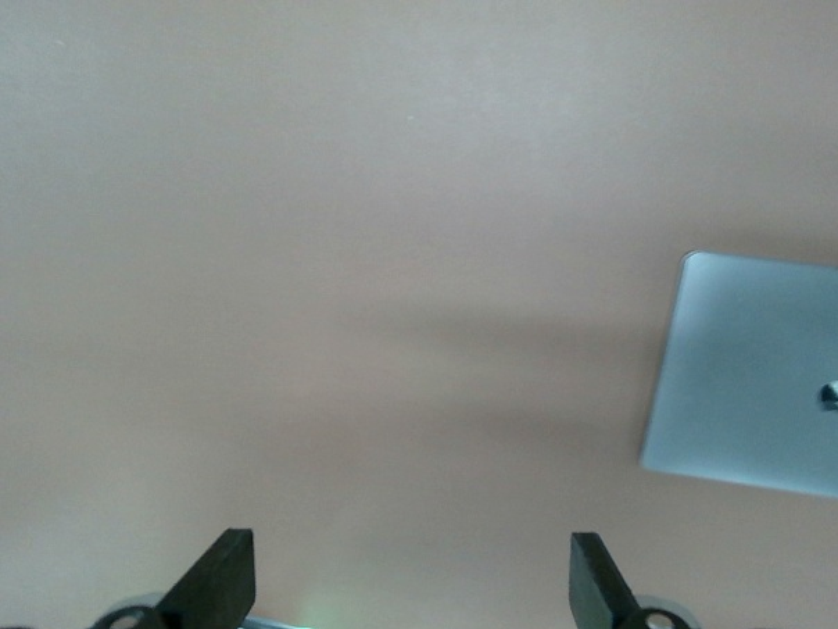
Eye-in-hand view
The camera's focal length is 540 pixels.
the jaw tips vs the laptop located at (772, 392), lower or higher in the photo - Lower
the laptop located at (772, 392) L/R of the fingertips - Right
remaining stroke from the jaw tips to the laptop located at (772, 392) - 31.9 cm
